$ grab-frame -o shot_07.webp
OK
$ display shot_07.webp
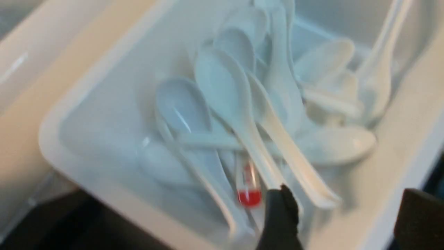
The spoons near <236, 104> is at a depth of 259 millimetres.
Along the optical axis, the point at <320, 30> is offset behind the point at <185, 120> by 74 millimetres.
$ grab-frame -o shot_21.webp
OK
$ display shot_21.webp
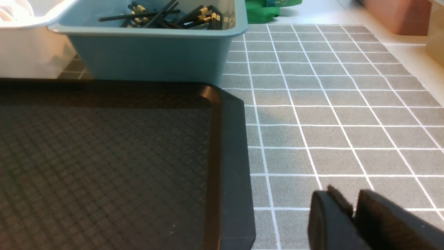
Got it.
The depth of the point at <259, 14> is 656 millimetres.
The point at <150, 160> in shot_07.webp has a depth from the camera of 264 millimetres.
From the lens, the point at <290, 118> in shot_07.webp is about 266 millimetres away.
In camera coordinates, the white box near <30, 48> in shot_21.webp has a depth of 406 millimetres.
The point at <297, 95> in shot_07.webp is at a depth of 273 millimetres.
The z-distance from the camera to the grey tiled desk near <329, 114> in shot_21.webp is 418 millimetres.
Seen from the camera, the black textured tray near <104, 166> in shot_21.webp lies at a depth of 322 millimetres.
